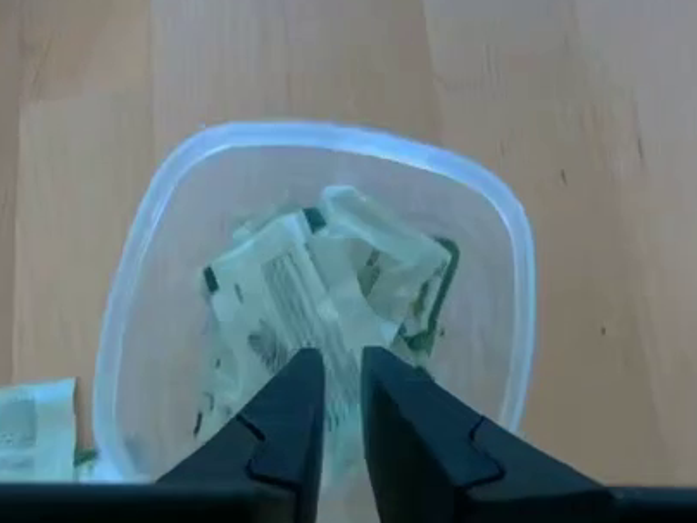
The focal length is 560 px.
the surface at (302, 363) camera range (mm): 96
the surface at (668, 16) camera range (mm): 187
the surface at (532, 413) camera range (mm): 158
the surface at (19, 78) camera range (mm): 185
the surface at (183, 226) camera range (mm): 131
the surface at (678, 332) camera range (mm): 163
